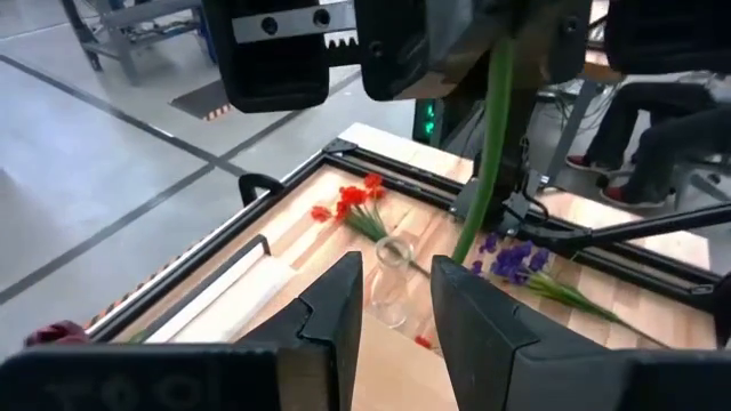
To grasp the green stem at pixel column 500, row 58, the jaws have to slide right.
